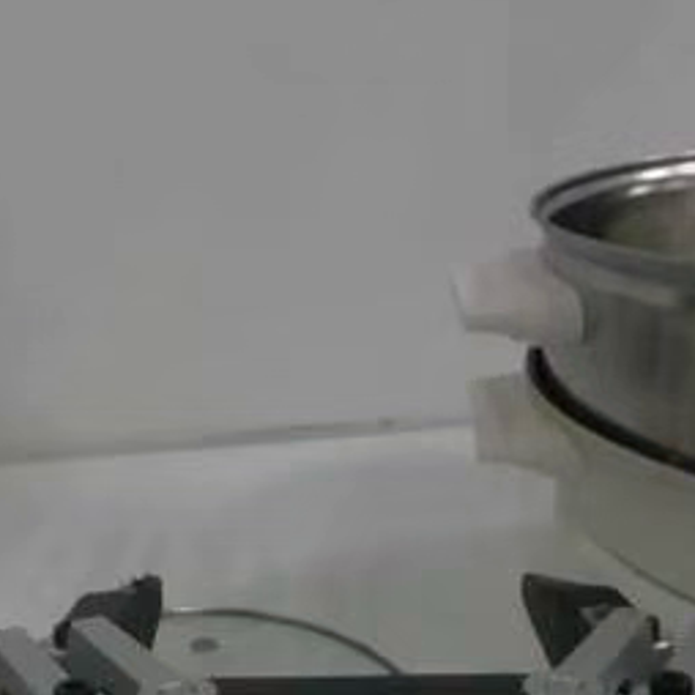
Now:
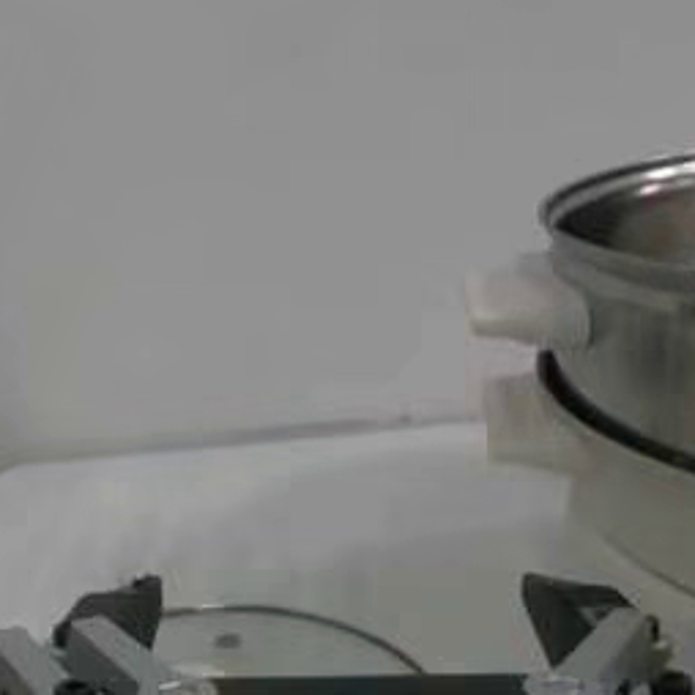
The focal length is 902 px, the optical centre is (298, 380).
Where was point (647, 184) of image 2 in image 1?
[638, 185]
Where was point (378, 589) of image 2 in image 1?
[360, 593]
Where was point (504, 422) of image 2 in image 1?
[493, 422]
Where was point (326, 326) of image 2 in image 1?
[310, 327]
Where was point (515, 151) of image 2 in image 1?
[503, 153]
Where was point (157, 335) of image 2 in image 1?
[137, 333]
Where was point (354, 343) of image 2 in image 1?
[337, 345]
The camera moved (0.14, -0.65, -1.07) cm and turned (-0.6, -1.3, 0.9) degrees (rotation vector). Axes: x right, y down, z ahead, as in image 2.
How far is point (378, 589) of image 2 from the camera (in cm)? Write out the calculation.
In image 1: (360, 593)
Lens distortion: small
Without the rotation = (360, 593) rotated by (0.6, 1.3, -0.9) degrees = (384, 582)
Parallax in y = 582 - 589 = -7 px, too small to triangulate
Depth ~ 52.6 cm
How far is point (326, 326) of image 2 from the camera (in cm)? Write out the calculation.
In image 1: (310, 327)
Lens distortion: small
Without the rotation = (310, 327) rotated by (0.6, 1.3, -0.9) degrees = (330, 317)
Parallax in y = 317 - 326 = -9 px, too small to triangulate
Depth ~ 70.9 cm
